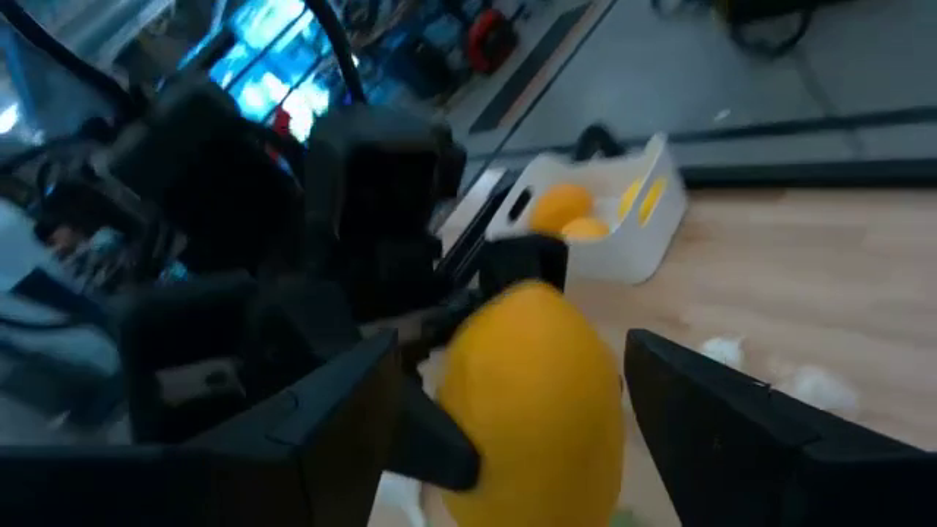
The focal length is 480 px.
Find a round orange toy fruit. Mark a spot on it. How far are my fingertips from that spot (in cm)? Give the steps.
Where the fingertips would meet: at (519, 347), depth ~ 10.9 cm
Round orange toy fruit: at (529, 388), depth ~ 12.2 cm
Forward = object depth - fingertip depth = 12.2 - 10.9 = 1.3 cm
Right of the fingertips ~ 0.4 cm
Down from the fingertips ~ 1.3 cm
Straight-line distance = sqrt(forward**2 + right**2 + down**2) = sqrt(1.3**2 + 0.4**2 + 1.3**2) = 1.9 cm
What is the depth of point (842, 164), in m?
0.396
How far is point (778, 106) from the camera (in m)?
1.736
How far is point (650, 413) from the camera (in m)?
0.093
